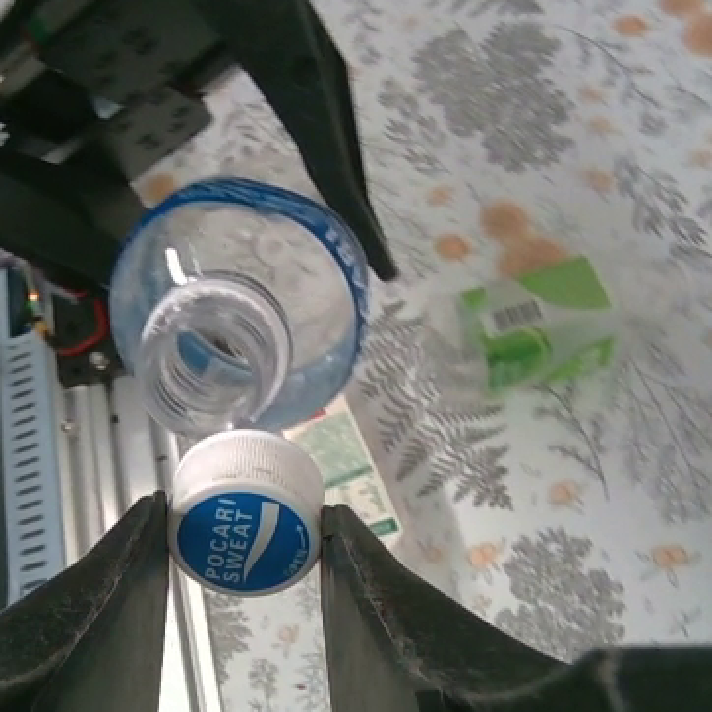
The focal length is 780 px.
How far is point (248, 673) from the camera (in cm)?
44.6
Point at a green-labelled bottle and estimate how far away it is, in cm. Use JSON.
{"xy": [537, 317], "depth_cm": 42.3}
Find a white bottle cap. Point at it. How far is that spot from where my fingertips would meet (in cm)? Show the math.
Where the fingertips would meet: pixel (246, 519), depth ≈ 14.9 cm
White bottle cap: pixel (242, 520), depth ≈ 13.8 cm
Forward = object depth − fingertip depth = 13.8 − 14.9 = -1.1 cm
Right of the fingertips ≈ -0.1 cm
Down from the fingertips ≈ -0.1 cm
Distance = √(forward² + right² + down²) = √((-1.1)² + (-0.1)² + (-0.1)²) = 1.1 cm
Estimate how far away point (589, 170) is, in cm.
51.9
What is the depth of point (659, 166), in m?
0.506
